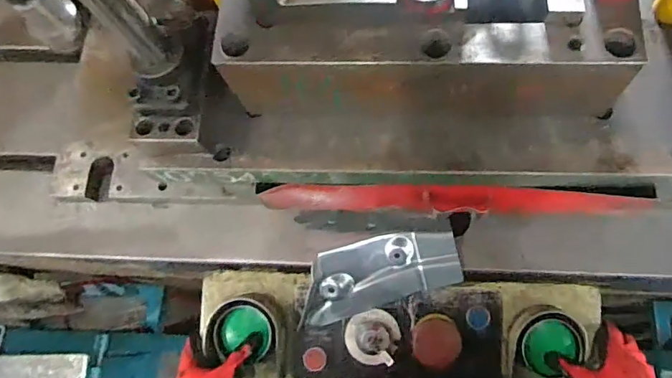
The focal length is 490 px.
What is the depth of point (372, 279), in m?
0.600
